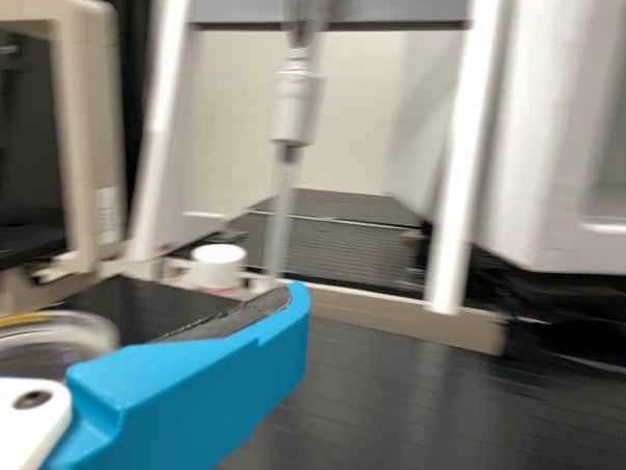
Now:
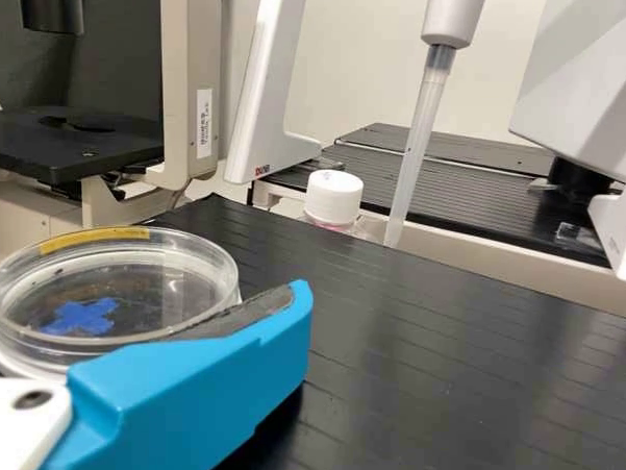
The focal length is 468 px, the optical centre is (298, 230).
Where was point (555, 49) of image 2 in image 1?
[403, 128]
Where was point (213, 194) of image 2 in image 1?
[116, 274]
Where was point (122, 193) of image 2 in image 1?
[39, 279]
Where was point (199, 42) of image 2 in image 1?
[96, 152]
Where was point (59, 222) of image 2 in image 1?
out of view
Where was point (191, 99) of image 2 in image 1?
[90, 198]
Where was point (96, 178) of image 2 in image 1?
[12, 270]
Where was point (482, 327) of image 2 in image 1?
[314, 361]
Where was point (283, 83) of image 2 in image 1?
[177, 174]
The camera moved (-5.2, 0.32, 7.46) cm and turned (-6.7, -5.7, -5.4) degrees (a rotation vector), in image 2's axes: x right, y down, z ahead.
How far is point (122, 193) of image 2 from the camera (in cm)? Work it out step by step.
In image 1: (39, 279)
Lens distortion: small
Corrected for the turn = (39, 279) rotated by (6.7, 5.7, 5.4) degrees = (97, 202)
Parallax in x = 97 - 122 = -25 px
Pixels from centre = 97 - 298 = -201 px
Depth = (focal length × move right - pixels from centre × move ahead) / parallax = (468 × (-5.2) - (-201) × 7.46) / (-25) = (-2433.6 - (-1499.46)) / (-25) = -934.14 / (-25) = 37.4 cm
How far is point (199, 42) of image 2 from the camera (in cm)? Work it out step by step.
In image 1: (96, 152)
Lens distortion: small
Corrected for the turn = (96, 152) rotated by (6.7, 5.7, 5.4) degrees = (155, 82)
Parallax in x = 155 - 199 = -44 px
Pixels from centre = 155 - 298 = -143 px
Depth = (focal length × move right - pixels from centre × move ahead) / parallax = (468 × (-5.2) - (-143) × 7.46) / (-44) = (-2433.6 - (-1066.78)) / (-44) = -1366.82 / (-44) = 31.1 cm
